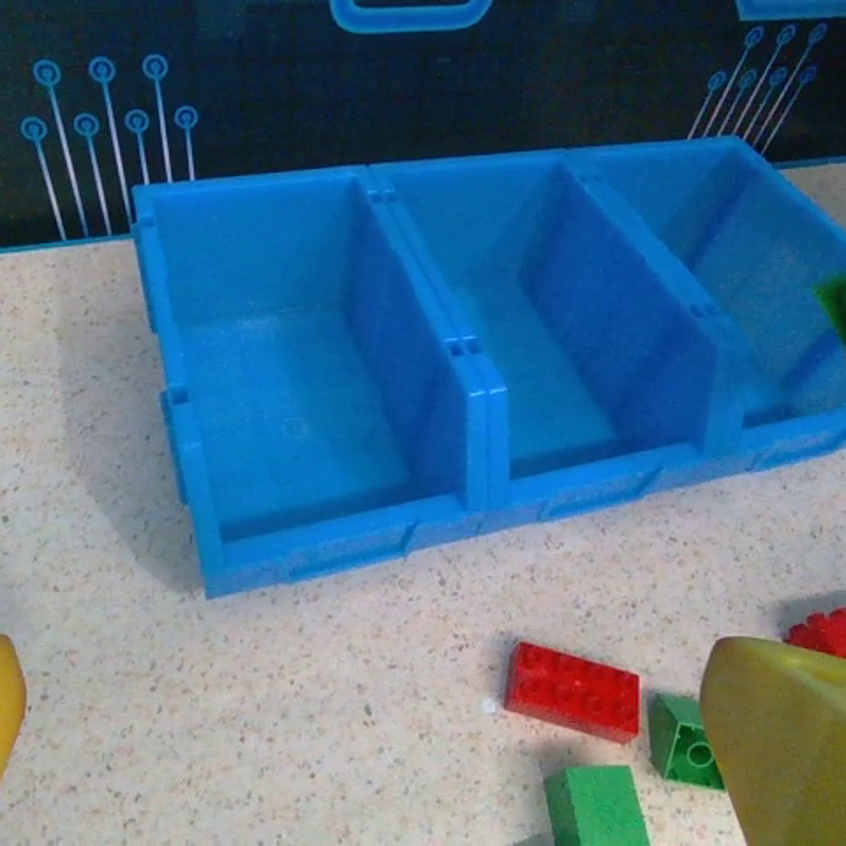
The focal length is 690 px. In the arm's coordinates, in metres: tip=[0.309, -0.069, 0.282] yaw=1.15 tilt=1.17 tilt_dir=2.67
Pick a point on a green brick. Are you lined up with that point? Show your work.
Green brick: pixel (593, 802)
Spot straight below the gripper: below the picture
Gap right in the picture ≈ 0.132 m
Gap up in the picture ≈ 0.032 m
Picture right, in the arm's axes = (cos(yaw), sin(yaw)) = (cos(1.15), sin(1.15)) = (0.408, 0.913)
Picture up, in the arm's axes = (-sin(yaw), cos(yaw)) = (-0.913, 0.408)
Move = gap right × picture right + gap up × picture up = 0.132 × (0.408, 0.913) + 0.032 × (-0.913, 0.408) = (0.025, 0.134) m
New position = tip + move = (0.309, -0.069) + (0.025, 0.134) = (0.334, 0.065) m
Distance to move = √(0.025² + 0.134²) = 0.136 m
Lined up (within 0.02 m)? 0.136 ≥ 0.02, so no
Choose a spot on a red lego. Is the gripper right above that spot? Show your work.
Red lego: pixel (570, 691)
Spot straight below the gripper: below the picture
Gap right in the picture ≈ 0.135 m
Gap up in the picture ≈ 0.083 m
Picture right, in the arm's axes = (cos(yaw), sin(yaw)) = (cos(1.15), sin(1.15)) = (0.408, 0.913)
Picture up, in the arm's axes = (-sin(yaw), cos(yaw)) = (-0.913, 0.408)
Move = gap right × picture right + gap up × picture up = 0.135 × (0.408, 0.913) + 0.083 × (-0.913, 0.408) = (-0.021, 0.157) m
New position = tip + move = (0.309, -0.069) + (-0.021, 0.157) = (0.288, 0.088) m
Distance to move = √((-0.021)² + 0.157²) = 0.158 m
Lined up (within 0.02 m)? 0.158 ≥ 0.02, so no
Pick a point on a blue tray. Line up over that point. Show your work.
Blue tray: pixel (422, 353)
Spot straight below the gripper: below the picture
Gap right in the picture ≈ 0.055 m
Gap up in the picture ≈ 0.246 m
Picture right, in the arm's axes = (cos(yaw), sin(yaw)) = (cos(1.15), sin(1.15)) = (0.408, 0.913)
Picture up, in the arm's axes = (-sin(yaw), cos(yaw)) = (-0.913, 0.408)
Move = gap right × picture right + gap up × picture up = 0.055 × (0.408, 0.913) + 0.246 × (-0.913, 0.408) = (-0.202, 0.151) m
New position = tip + move = (0.309, -0.069) + (-0.202, 0.151) = (0.107, 0.082) m
Distance to move = √((-0.202)² + 0.151²) = 0.252 m
Lined up to begin with (within 0.02 m)? 0.252 ≥ 0.02, so no
